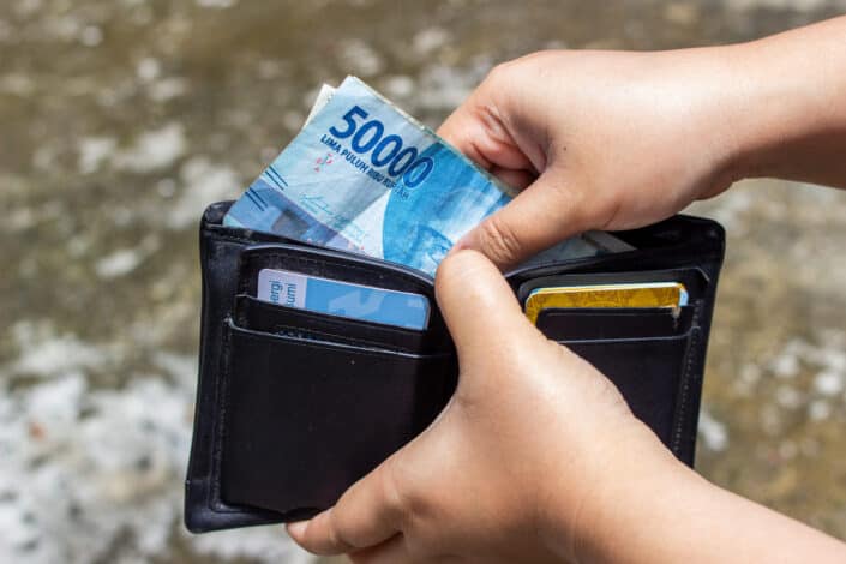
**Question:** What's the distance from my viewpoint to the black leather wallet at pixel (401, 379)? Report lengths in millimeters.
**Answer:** Roughly 577 millimeters.

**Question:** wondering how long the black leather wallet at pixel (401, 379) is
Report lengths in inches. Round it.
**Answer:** Roughly 10 inches.

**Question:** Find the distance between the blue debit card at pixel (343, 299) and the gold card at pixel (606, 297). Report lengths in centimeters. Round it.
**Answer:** Roughly 12 centimeters.

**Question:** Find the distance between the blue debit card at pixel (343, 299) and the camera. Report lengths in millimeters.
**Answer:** Roughly 572 millimeters.

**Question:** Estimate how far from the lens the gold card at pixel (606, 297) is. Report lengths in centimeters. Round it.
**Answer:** Roughly 58 centimeters.

